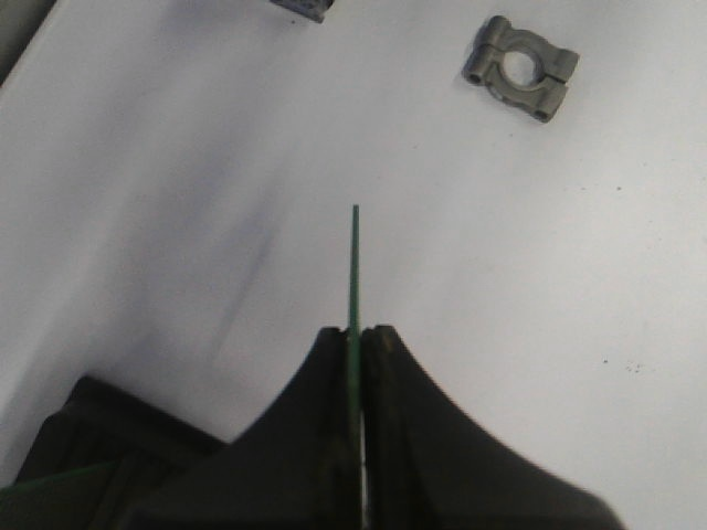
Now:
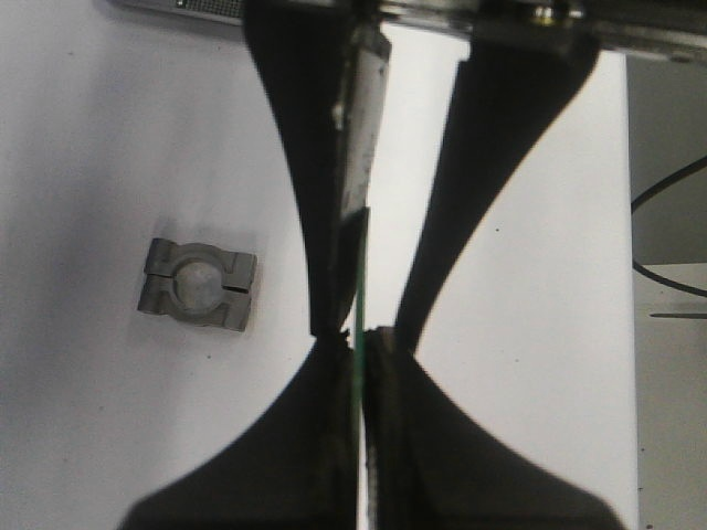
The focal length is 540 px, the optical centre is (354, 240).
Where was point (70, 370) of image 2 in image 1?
[396, 108]
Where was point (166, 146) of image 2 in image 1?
out of view
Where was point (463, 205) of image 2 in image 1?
moved
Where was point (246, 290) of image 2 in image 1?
[564, 82]
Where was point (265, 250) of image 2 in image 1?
[580, 60]
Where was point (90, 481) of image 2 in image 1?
[394, 201]
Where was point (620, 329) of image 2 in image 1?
out of view
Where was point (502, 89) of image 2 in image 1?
out of view
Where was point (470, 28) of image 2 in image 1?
moved
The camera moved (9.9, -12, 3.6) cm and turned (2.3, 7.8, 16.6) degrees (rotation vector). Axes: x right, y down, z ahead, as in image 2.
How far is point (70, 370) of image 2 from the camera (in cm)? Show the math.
In image 1: (396, 108)
Lens distortion: small
Without the rotation = (396, 108) rotated by (-2.3, -7.8, -16.6) degrees = (287, 134)
Shift in y = 134 − 370 = -236 px
Pixels from centre = 134 − 240 = -106 px
Depth = (focal length × move down − pixels from centre × move ahead) / shift = (540 × (-12) − (-106) × 3.6) / (-236) = (-6480 − (-381.6)) / (-236) = -6098.4 / (-236) = 25.8 cm
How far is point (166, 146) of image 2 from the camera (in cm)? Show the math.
In image 1: out of view, so can't triangulate
Estimated depth ≈ 29.4 cm
